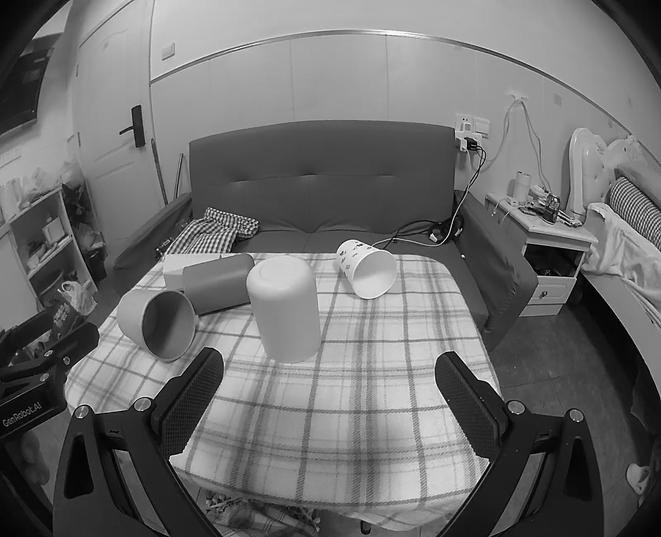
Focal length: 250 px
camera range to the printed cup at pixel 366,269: 35.7 cm
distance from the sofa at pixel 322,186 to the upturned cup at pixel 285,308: 81.2 cm
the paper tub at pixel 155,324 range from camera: 30.5 cm
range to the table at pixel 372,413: 21.4 cm
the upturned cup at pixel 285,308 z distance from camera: 22.8 cm
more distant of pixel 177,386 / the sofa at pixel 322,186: the sofa at pixel 322,186
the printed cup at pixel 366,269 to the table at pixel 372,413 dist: 20.0 cm
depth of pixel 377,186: 91.7 cm
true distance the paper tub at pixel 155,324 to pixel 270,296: 22.5 cm
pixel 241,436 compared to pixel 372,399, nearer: pixel 241,436
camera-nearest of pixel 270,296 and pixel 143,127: pixel 270,296
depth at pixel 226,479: 15.4 cm
